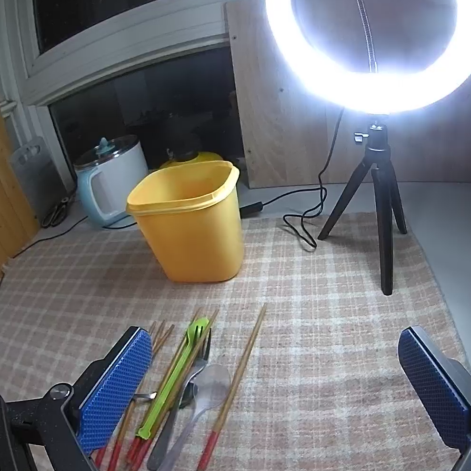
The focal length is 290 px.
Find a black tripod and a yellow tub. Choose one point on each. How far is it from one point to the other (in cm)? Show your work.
Black tripod: pixel (377, 149), depth ≈ 31.5 cm
Yellow tub: pixel (185, 207), depth ≈ 31.4 cm
Gap across the image ≈ 23.0 cm
Depth gap = 31.5 - 31.4 = 0.1 cm
Total distance = sqrt(gap across the image^2 + depth gap^2) = sqrt(23.0^2 + 0.1^2) = 23.0 cm
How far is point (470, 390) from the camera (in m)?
0.06
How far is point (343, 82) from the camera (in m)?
0.28
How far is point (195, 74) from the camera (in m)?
0.58
